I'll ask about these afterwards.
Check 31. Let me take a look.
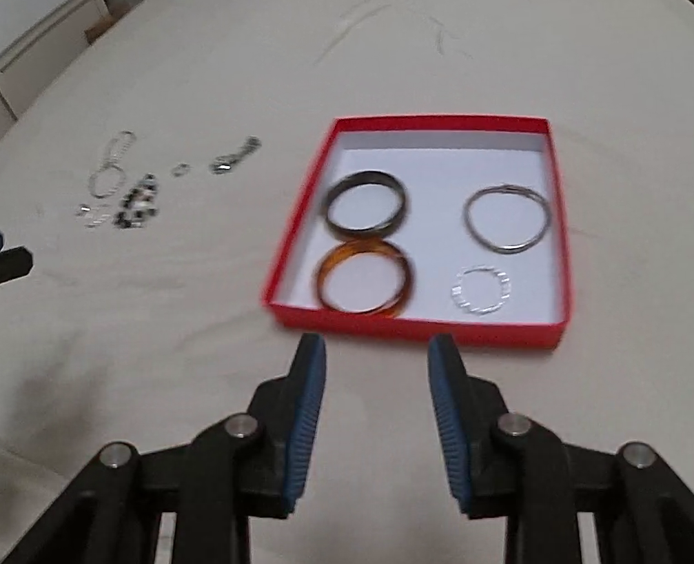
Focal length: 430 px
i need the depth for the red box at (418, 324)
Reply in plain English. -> From where the picture was taken, the red box at (418, 324) is about 26.5 cm away.
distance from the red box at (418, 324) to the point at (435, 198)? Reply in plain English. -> In the real scene, the red box at (418, 324) and the point at (435, 198) are separated by 13.3 cm, point to point.
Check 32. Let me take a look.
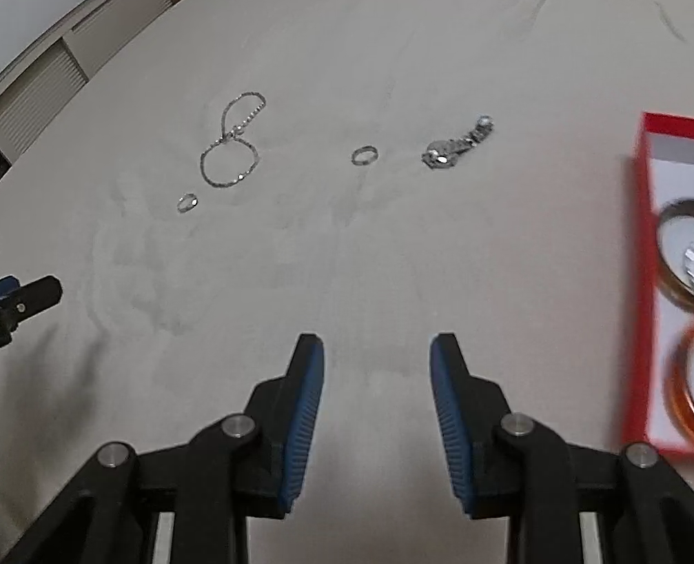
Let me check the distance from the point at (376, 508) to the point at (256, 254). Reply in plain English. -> The point at (376, 508) and the point at (256, 254) sit about 18.3 cm from each other.
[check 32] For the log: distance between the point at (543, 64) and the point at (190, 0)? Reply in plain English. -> A string stretched from the point at (543, 64) to the point at (190, 0) would measure 96.5 cm.
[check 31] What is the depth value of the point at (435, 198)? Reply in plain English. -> By my estimate, the point at (435, 198) is 35.0 cm from the camera.
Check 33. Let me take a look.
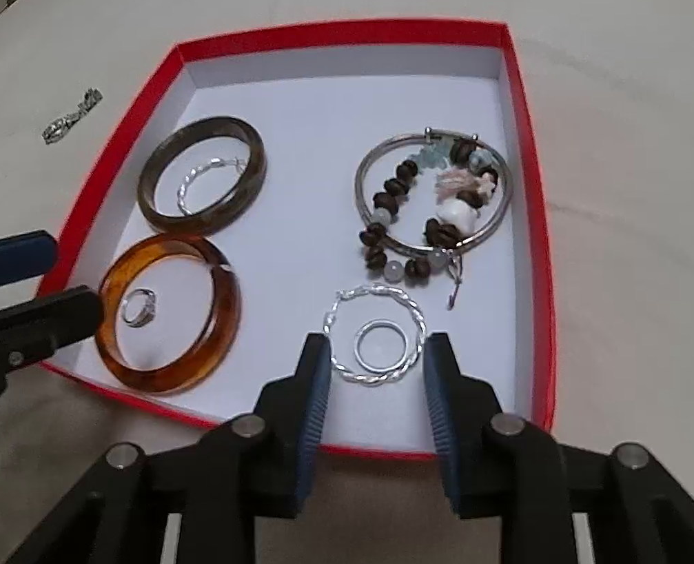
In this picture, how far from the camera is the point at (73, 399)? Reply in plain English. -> The distance from the camera to the point at (73, 399) is 17.1 cm.
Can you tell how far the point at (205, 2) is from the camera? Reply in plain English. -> Relative to the camera, the point at (205, 2) sits at a depth of 34.0 cm.
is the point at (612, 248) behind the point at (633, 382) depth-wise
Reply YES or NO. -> YES
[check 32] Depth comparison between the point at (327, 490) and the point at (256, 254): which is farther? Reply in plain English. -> Ranking the point at (327, 490) and the point at (256, 254) by depth, the farther comes out as the point at (256, 254).
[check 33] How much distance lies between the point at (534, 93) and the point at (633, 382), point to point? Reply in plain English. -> The direct distance between the point at (534, 93) and the point at (633, 382) works out to 17.0 cm.
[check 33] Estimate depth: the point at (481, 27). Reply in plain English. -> The photo places the point at (481, 27) at a depth of 18.7 cm.
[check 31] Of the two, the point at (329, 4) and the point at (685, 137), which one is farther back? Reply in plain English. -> Of the point at (329, 4) and the point at (685, 137), the more distant from the viewpoint is the point at (329, 4).
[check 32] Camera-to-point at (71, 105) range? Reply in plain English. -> The camera is separated from the point at (71, 105) by 69.8 cm.
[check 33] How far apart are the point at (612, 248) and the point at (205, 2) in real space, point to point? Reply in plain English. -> A straight line from the point at (612, 248) to the point at (205, 2) would be 41.4 cm long.
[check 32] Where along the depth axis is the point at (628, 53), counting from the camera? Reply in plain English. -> The point at (628, 53) lies at roughly 29.5 cm from the camera.
